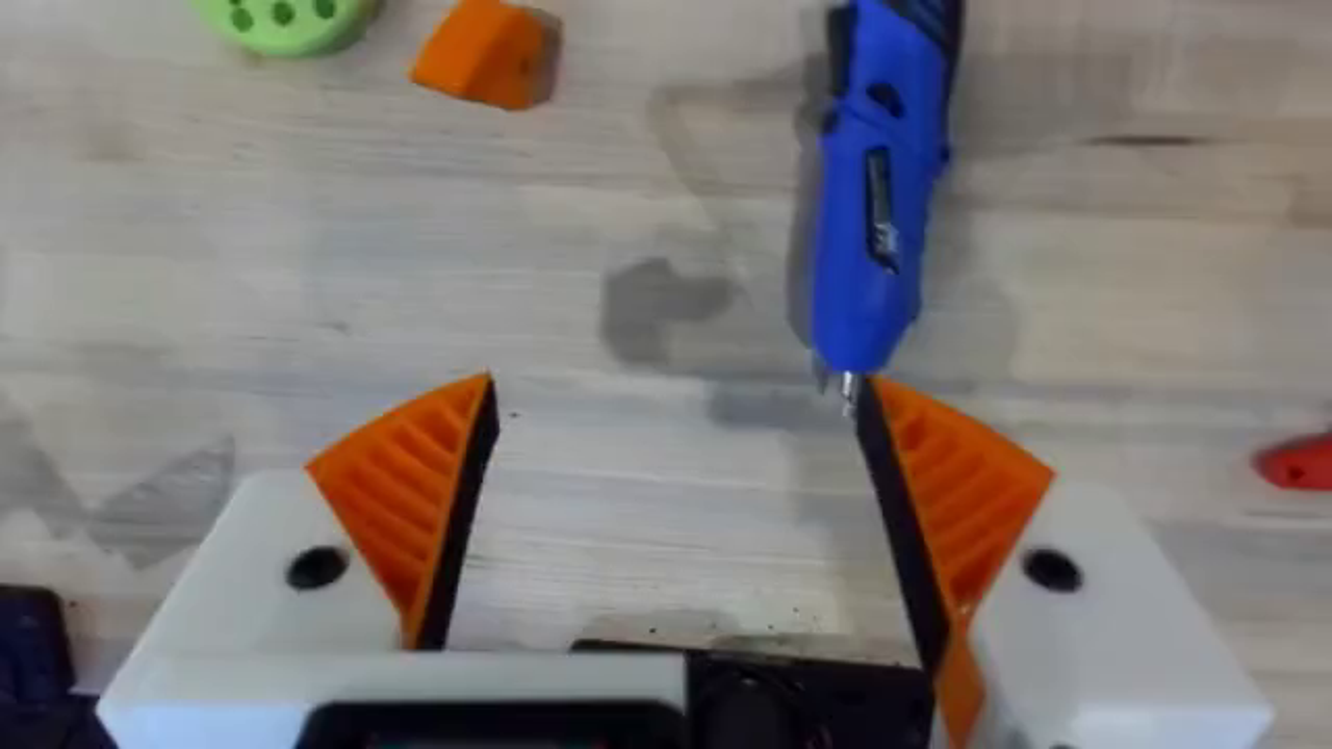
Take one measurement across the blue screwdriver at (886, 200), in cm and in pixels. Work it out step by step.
True size: about 4.4 cm
Edges: (821, 196), (929, 203)
Apparent size = sqrt((929 - 821)^2 + (203 - 196)^2) = 108 px
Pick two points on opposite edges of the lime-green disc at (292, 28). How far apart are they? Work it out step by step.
True size: about 6.2 cm
Edges: (215, 28), (363, 28)
Apparent size = 363 - 215 = 148 px
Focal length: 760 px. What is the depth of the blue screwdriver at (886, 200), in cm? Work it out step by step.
Depth = focal length * true size / apparent size = 760 * 4.4 / 108 = 31.0 cm
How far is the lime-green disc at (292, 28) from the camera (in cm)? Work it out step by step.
Depth = focal length * true size / apparent size = 760 * 6.2 / 148 = 31.8 cm
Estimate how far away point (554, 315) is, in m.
0.376
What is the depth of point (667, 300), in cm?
37.1
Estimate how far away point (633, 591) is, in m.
0.417
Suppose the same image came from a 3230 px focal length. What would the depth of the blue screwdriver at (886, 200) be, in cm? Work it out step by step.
Depth = focal length * true size / apparent size = 3230 * 4.4 / 108 = 131.6 cm
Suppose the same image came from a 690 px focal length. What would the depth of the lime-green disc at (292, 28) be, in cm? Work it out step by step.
Depth = focal length * true size / apparent size = 690 * 6.2 / 148 = 28.9 cm
